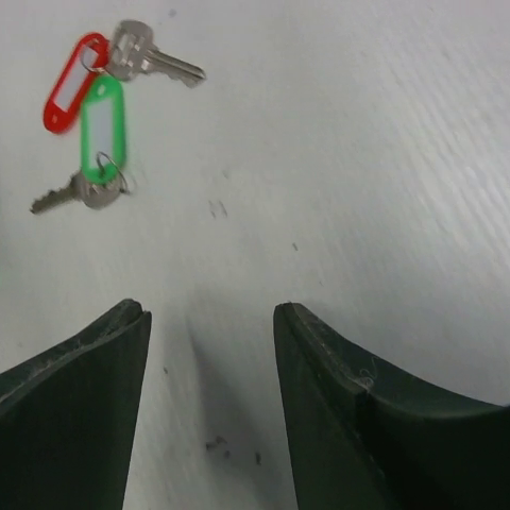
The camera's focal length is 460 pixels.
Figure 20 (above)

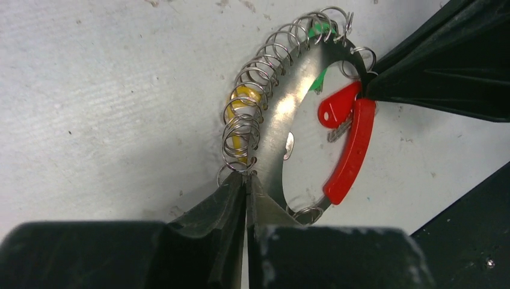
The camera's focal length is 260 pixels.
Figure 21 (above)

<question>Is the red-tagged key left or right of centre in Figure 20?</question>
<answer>left</answer>
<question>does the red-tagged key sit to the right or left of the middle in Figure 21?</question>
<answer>right</answer>
